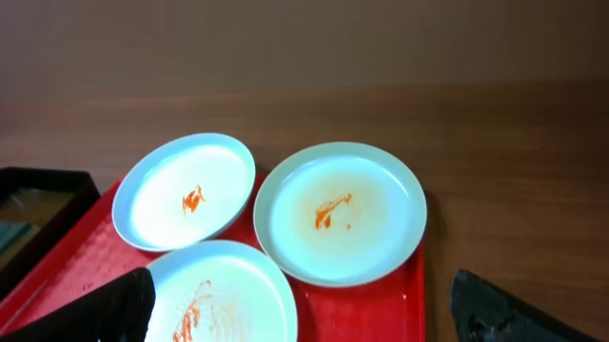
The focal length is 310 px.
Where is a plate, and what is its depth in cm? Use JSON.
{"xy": [341, 208], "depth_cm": 35.1}
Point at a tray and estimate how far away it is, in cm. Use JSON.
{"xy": [373, 312], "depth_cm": 27.4}
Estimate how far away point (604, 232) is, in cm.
30.7
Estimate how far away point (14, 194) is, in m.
0.464
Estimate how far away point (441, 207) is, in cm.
35.5
